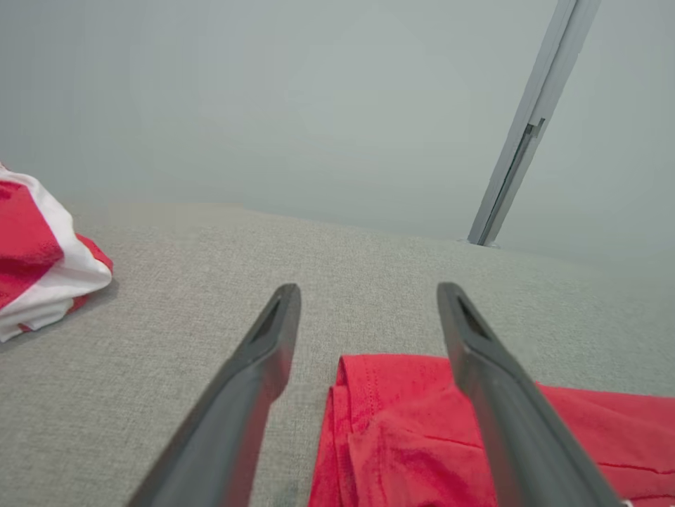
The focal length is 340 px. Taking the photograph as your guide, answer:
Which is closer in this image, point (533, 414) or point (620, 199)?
point (533, 414)

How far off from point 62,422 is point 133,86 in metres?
0.622

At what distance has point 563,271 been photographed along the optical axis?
38.9 cm

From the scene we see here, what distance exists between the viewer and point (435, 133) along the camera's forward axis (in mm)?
631

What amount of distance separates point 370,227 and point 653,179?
59.8cm

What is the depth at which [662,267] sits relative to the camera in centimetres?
72.6

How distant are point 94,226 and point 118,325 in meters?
0.155

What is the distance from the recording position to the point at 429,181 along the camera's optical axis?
677 millimetres

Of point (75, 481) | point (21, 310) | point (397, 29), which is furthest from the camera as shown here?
point (397, 29)

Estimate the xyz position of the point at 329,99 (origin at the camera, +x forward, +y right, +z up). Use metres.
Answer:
(0.619, -0.012, 0.268)

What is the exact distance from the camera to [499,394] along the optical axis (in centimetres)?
6.4

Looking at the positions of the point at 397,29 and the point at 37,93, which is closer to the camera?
the point at 397,29

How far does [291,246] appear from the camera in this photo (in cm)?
35.3

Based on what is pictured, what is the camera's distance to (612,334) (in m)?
0.280

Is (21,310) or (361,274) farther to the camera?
(361,274)

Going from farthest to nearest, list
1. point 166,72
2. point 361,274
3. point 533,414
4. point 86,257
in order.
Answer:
point 166,72, point 361,274, point 86,257, point 533,414

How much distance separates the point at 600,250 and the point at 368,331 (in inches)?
29.76

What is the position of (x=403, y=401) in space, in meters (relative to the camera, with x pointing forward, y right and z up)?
(0.177, 0.036, -0.079)

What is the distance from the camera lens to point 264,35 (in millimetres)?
579

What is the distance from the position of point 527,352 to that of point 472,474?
13.3 cm

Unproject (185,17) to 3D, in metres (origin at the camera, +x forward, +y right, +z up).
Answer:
(0.574, -0.236, 0.371)

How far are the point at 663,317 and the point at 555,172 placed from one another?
16.35 inches

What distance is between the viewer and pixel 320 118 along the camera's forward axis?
63.5 centimetres
